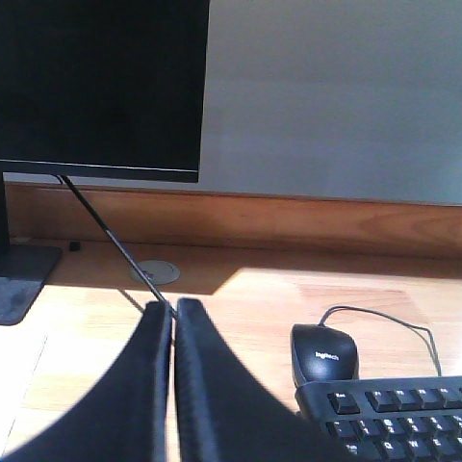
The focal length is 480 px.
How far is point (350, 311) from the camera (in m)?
0.56
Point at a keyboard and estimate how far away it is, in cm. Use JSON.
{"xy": [421, 419], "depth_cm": 35.8}
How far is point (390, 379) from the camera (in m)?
0.40
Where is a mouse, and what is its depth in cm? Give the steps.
Pixel: (324, 353)
Opposite edges: (291, 356), (357, 351)
Apparent size = √((357 - 291)² + (356 - 351)²) = 66 px
Real size ≈ 5.7 cm
Depth = focal length · real size / apparent size = 480 · 5.7 / 66 = 41.5 cm
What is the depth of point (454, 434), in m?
0.34
